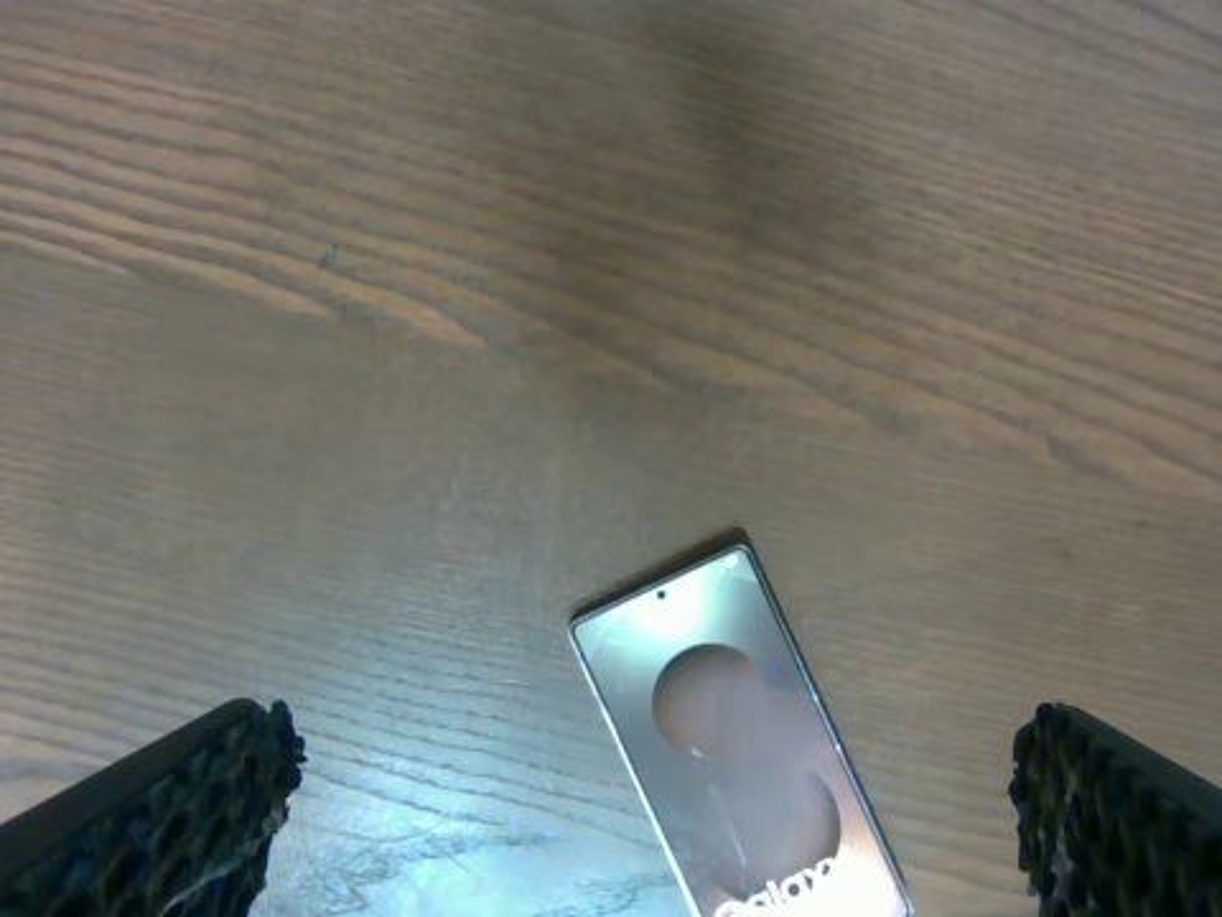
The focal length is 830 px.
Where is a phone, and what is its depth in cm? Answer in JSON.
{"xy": [688, 650], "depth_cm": 32.9}
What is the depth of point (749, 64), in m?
0.35
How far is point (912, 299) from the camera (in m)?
0.35
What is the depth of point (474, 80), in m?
0.34
